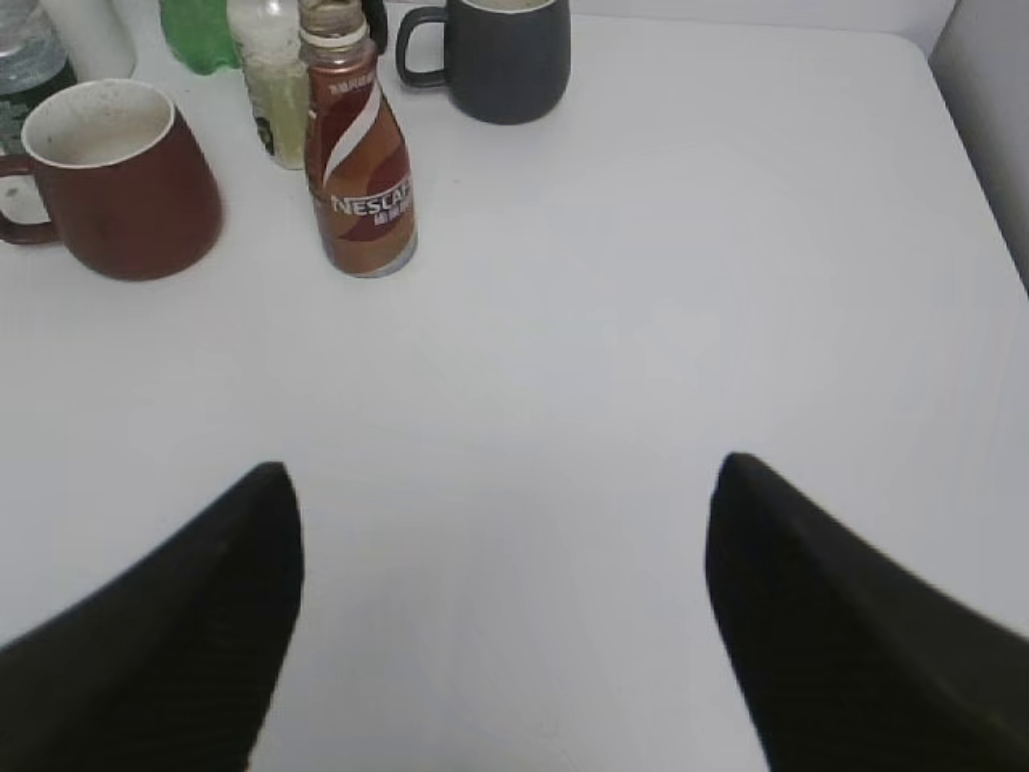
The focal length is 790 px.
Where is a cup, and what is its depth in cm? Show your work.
Position in the image: (108, 217)
Edges: (110, 81), (110, 275)
Size in pixels = 275 − 81 = 194 px
Actual size ≈ 10.6 cm
Depth = focal length × actual size / size in pixels = 790 × 10.6 / 194 = 43.2 cm
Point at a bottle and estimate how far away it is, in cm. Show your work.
Position in the image: (359, 168)
Edges: (307, 141), (401, 132)
Size in pixels = √((401 − 307)² + (141 − 132)²) = 94 px
Actual size ≈ 4.7 cm
Depth = focal length × actual size / size in pixels = 790 × 4.7 / 94 = 39.5 cm
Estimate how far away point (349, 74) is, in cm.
36.7
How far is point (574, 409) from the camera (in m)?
0.40
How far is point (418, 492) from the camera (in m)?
0.37
